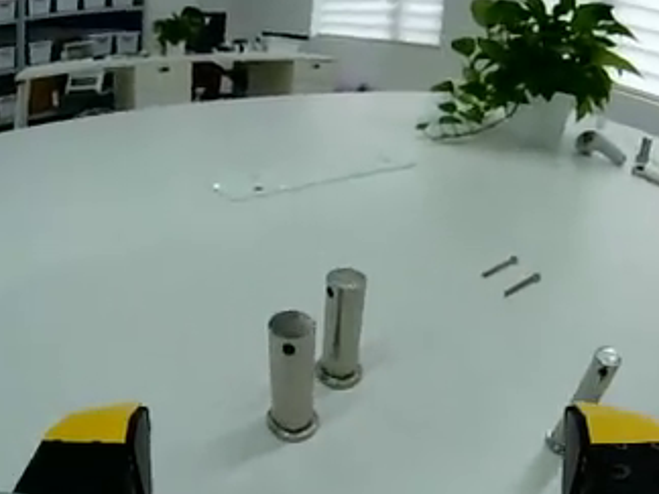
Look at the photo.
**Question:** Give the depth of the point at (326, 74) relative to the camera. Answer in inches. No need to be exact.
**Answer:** Somewhere near 129 in.

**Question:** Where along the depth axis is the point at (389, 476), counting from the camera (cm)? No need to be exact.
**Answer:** 18 cm.

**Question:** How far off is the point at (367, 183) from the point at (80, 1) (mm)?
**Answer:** Looks like 4952 mm.

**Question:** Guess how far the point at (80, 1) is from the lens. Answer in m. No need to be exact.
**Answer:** Estimated at 3.62 m.

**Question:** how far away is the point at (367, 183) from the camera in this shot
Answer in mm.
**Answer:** It's 521 mm away.

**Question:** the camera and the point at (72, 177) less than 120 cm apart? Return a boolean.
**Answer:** true

